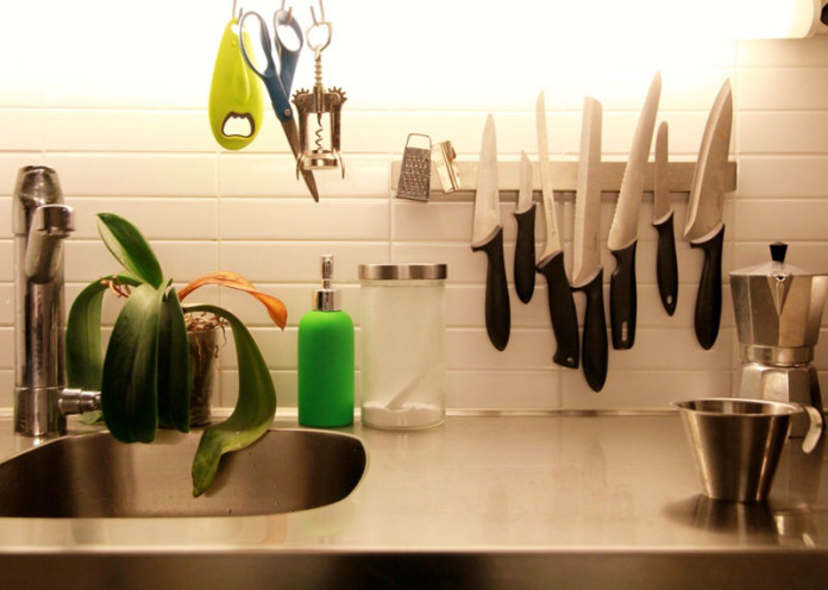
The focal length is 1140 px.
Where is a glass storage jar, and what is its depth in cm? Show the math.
Location: (402, 345)
Edge pixels: (402, 264), (403, 428)
Span in the image = sqrt((403 - 402)^2 + (428 - 264)^2) = 164 px
Real span: about 18.0 cm
Depth = focal length * real span / span in the image = 1140 * 18.0 / 164 = 125.1 cm
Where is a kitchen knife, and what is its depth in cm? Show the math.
Location: (589, 249)
Edge pixels: (587, 96), (594, 389)
Span in the image = sqrt((594 - 587)^2 + (389 - 96)^2) = 293 px
Real span: about 33.5 cm
Depth = focal length * real span / span in the image = 1140 * 33.5 / 293 = 130.3 cm
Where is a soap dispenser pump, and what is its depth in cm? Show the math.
Location: (326, 358)
Edge pixels: (325, 427), (326, 255)
Span in the image = sqrt((326 - 325)^2 + (427 - 255)^2) = 172 px
Real span: about 18.8 cm
Depth = focal length * real span / span in the image = 1140 * 18.8 / 172 = 124.6 cm
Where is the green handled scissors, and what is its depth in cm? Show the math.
Location: (280, 77)
Edge pixels: (261, 16), (313, 199)
Span in the image = sqrt((313 - 261)^2 + (199 - 16)^2) = 190 px
Real span: about 20.2 cm
Depth = focal length * real span / span in the image = 1140 * 20.2 / 190 = 121.2 cm
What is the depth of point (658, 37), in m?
1.330
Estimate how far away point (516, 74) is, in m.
1.332
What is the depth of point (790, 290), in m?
1.180
